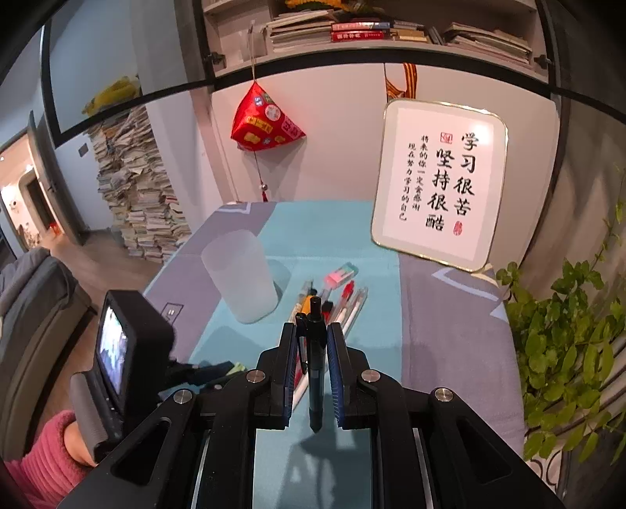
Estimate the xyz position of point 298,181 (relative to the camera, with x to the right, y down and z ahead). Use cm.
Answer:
(-3.9, -26.3, 71.0)

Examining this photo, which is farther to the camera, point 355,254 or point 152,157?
point 152,157

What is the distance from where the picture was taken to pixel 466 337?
233 millimetres

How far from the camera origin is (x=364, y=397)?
70 millimetres

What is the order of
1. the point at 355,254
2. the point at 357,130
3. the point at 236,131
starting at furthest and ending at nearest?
the point at 357,130, the point at 236,131, the point at 355,254

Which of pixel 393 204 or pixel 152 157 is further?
pixel 152 157

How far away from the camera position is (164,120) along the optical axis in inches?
22.74

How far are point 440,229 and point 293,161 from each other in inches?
19.72

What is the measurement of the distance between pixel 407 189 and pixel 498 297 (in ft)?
0.676

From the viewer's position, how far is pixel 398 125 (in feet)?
0.985

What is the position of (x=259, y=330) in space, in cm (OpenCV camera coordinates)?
(-6.4, 7.8, 28.8)

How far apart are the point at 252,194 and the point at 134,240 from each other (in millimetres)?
1116

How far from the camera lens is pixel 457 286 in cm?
28.9

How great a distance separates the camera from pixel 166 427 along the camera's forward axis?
0.165 feet

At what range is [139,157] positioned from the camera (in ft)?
2.693

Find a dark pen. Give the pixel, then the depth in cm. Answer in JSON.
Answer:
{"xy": [315, 376], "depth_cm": 12.2}

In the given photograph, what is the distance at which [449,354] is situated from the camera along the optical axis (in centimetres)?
22.3

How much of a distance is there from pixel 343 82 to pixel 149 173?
92.4 centimetres
